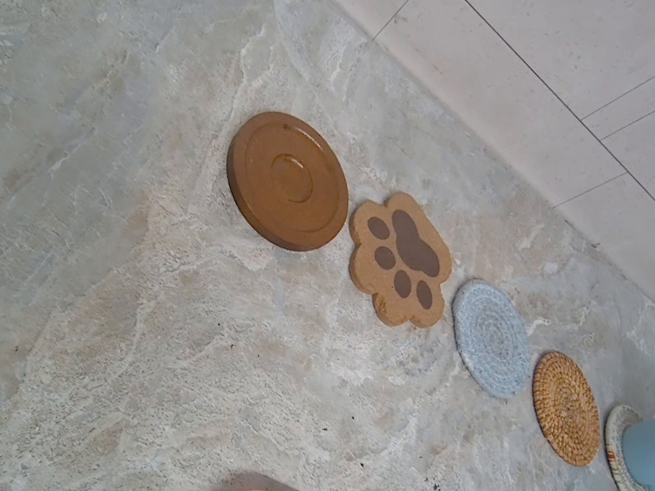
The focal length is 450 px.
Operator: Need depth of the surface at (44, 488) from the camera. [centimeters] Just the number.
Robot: 19.8
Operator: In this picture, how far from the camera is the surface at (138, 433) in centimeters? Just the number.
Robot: 23.5
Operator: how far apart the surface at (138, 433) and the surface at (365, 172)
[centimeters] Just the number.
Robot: 29.3
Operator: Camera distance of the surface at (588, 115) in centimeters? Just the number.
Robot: 58.2
